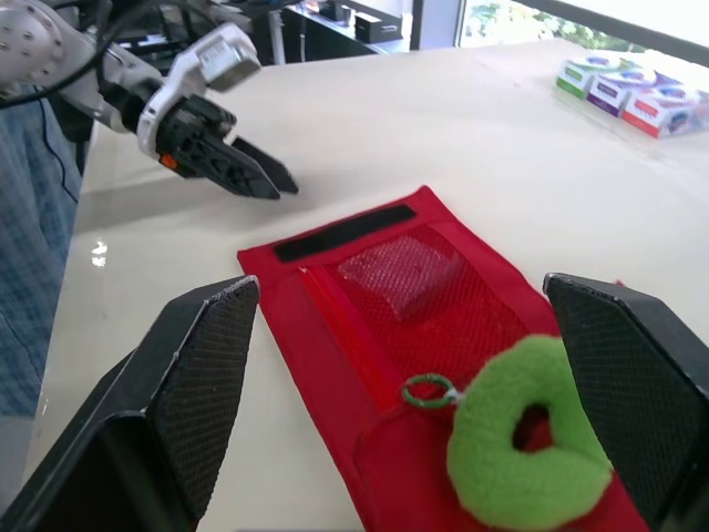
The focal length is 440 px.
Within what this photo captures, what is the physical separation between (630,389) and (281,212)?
13.15 inches

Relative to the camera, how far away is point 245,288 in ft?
0.313

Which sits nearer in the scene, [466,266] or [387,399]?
[387,399]

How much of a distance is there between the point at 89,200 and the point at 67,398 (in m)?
0.218

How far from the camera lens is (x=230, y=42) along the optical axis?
1.060 ft

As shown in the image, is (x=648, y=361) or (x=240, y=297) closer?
(x=648, y=361)

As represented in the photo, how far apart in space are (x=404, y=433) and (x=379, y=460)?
0.018 meters

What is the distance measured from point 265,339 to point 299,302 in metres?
0.034

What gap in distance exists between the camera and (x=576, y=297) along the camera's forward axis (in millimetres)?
89

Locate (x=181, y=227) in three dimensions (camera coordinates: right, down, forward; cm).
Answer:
(-15.0, -3.2, 36.6)

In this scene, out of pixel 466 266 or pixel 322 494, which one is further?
pixel 466 266

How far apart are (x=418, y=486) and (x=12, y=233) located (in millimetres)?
599

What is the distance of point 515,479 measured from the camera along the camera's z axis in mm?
156

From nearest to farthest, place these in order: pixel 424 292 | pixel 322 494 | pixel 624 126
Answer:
pixel 322 494, pixel 424 292, pixel 624 126

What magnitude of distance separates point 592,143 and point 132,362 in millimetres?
514

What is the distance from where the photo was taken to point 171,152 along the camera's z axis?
0.335 m

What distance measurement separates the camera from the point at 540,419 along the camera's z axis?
17.0cm

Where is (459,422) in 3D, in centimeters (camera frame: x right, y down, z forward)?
(4.2, 6.4, 17.4)

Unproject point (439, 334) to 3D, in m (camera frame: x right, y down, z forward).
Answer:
(0.051, 0.043, 0.268)

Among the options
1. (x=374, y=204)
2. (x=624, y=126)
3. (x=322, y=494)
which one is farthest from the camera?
(x=624, y=126)

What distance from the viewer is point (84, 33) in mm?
339

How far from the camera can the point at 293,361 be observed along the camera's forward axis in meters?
0.265

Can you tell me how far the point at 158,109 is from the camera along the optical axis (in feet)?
1.054
